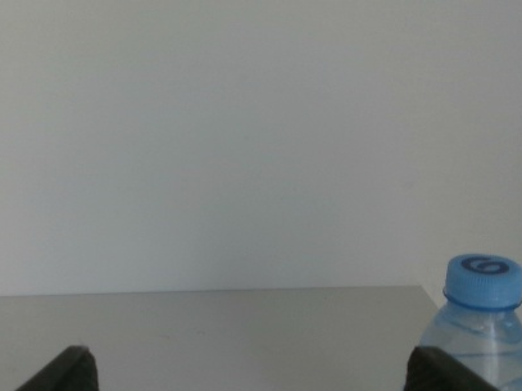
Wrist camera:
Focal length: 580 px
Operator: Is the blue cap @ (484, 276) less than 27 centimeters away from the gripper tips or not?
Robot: Yes
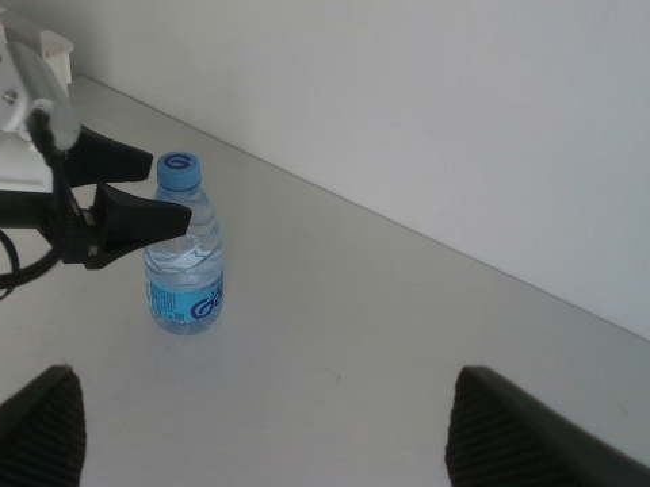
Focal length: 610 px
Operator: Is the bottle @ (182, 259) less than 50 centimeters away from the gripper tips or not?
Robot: Yes
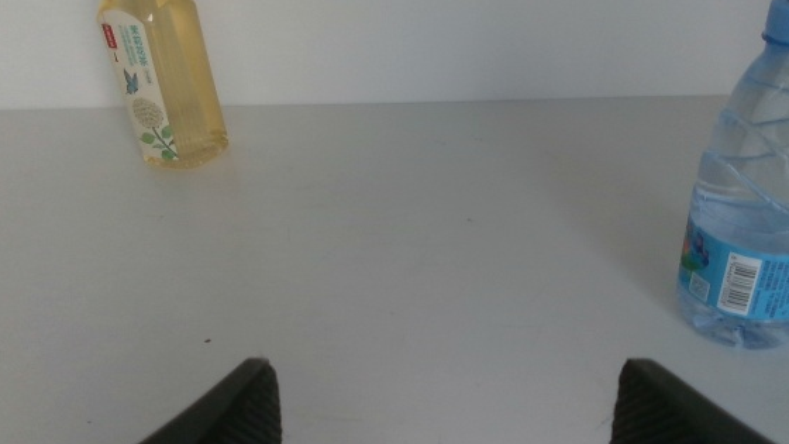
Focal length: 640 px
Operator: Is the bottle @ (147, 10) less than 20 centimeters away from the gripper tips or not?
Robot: No
